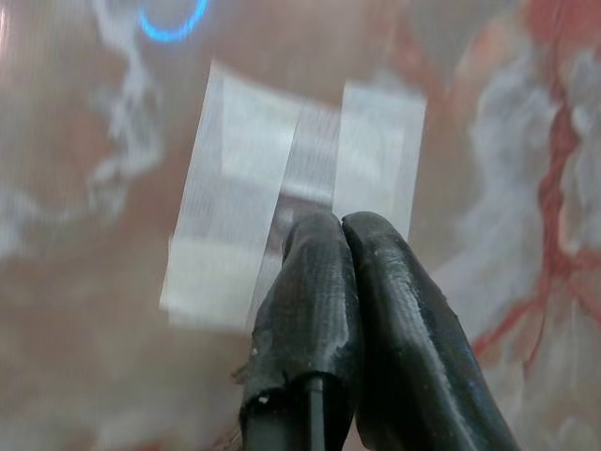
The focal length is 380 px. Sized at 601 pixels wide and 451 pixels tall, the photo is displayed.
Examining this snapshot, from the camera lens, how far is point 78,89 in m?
0.126

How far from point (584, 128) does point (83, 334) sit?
0.225m

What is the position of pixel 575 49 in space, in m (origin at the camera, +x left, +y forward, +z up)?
(-0.118, 0.162, 0.072)

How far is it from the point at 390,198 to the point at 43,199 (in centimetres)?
12.8

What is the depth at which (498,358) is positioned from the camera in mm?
178

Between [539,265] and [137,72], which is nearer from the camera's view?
[137,72]

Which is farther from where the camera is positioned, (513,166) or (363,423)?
(513,166)

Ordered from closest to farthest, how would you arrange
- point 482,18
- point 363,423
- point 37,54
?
point 363,423 → point 37,54 → point 482,18

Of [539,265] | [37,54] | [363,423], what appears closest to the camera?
[363,423]

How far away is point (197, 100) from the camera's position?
0.134m

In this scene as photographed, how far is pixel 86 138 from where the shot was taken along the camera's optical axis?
0.423 feet

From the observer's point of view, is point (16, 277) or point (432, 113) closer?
point (16, 277)

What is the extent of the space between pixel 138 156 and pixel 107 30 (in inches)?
1.66

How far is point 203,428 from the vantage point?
0.494ft

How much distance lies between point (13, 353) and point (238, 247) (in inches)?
3.43

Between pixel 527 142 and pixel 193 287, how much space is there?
15.3 centimetres

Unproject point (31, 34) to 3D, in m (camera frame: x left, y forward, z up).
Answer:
(0.087, 0.122, 0.059)

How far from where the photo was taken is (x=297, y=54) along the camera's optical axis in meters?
0.139

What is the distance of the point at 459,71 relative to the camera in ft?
0.504

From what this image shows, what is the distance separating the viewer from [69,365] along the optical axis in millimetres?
137

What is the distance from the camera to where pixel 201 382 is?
14.8 centimetres

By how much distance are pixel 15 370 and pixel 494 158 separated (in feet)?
0.671

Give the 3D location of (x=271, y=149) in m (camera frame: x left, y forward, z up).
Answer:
(0.011, 0.142, 0.026)
